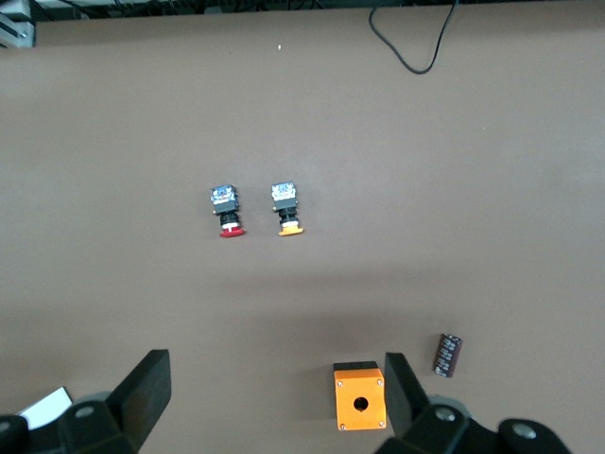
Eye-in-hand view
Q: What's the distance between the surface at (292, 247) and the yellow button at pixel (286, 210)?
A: 6 centimeters
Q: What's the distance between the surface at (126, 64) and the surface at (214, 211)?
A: 28 centimeters
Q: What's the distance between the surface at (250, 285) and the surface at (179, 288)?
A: 12 centimeters
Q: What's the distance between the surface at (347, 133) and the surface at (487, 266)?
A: 31 centimeters
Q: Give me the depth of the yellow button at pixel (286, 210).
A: 57 centimeters
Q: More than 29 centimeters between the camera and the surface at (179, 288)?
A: Yep
